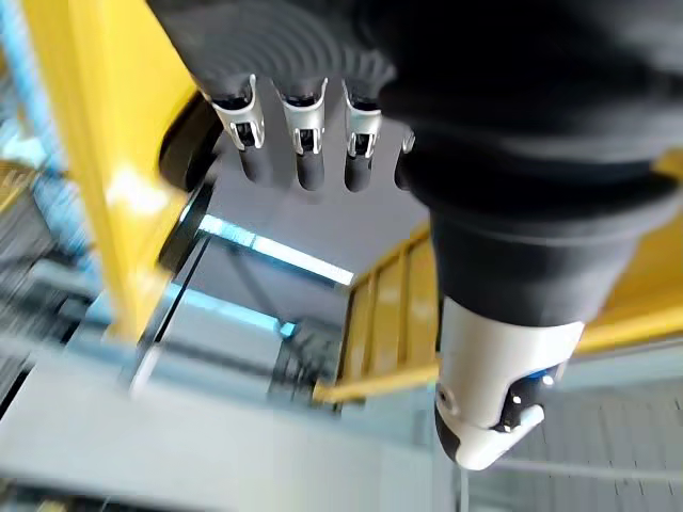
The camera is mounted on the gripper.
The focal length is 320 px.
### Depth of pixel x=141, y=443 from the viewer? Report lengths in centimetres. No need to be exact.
182 cm, roughly.

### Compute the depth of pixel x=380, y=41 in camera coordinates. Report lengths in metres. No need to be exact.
I'd estimate 0.07 m.

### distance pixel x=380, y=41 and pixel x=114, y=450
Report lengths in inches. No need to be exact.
It comes to 93 in.

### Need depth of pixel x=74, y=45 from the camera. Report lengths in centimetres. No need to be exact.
Roughly 19 cm.

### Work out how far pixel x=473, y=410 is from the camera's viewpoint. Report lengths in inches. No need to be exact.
4 in or so.

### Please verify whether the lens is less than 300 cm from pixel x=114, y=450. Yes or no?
yes

